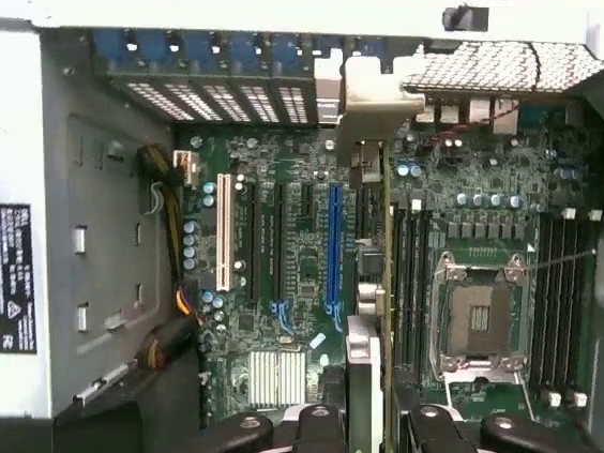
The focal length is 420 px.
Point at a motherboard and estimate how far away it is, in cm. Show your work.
Location: (284, 239)
Opposite edges: (184, 266), (593, 266)
Span in pixels = 593 − 184 = 409 px
Actual span ≈ 32.0 cm
Distance from the camera = focal length × actual span ÷ span in pixels = 420 × 32.0 ÷ 409 = 32.9 cm
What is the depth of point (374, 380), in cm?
13.4
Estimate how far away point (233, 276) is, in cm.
32.5
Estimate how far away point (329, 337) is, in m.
0.33
